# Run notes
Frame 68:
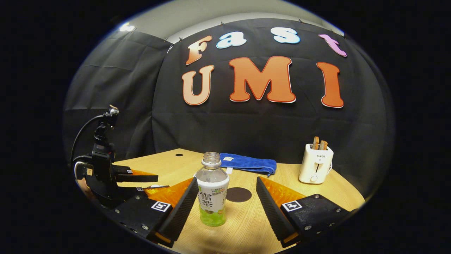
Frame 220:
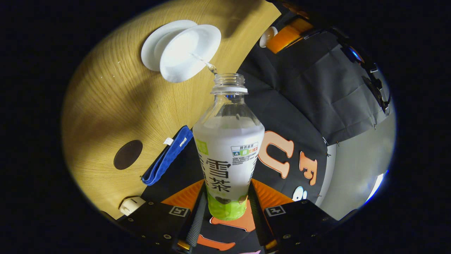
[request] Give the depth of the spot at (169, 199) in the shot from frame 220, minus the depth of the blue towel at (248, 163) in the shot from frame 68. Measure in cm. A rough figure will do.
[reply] -42 cm
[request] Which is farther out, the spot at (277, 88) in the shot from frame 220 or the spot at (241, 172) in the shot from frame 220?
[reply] The spot at (277, 88) in the shot from frame 220
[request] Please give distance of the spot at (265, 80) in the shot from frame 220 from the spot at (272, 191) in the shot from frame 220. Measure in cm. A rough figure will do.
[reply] 86 cm
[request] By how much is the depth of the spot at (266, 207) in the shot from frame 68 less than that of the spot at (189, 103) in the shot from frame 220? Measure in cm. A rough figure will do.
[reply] 24 cm
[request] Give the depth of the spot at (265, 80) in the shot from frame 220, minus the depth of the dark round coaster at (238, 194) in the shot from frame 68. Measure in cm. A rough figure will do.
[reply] 44 cm
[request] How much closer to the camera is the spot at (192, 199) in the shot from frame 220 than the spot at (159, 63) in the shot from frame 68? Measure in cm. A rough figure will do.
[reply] 74 cm
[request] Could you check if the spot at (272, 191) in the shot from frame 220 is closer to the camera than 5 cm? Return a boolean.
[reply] False
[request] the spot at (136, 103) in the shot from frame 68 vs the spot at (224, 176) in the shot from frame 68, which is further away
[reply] The spot at (136, 103) in the shot from frame 68
